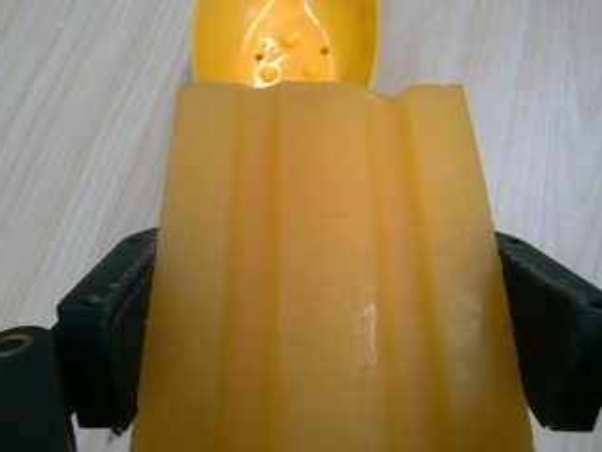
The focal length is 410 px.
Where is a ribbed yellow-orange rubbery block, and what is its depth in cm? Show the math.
Pixel: (330, 345)
Opposite edges: (157, 267), (499, 267)
Size in pixels = 499 − 157 = 342 px
True size ≈ 6.6 cm
Depth = focal length × true size / size in pixels = 410 × 6.6 / 342 = 7.9 cm
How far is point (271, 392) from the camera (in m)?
0.071
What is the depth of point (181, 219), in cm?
8.1
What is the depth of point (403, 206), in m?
0.082
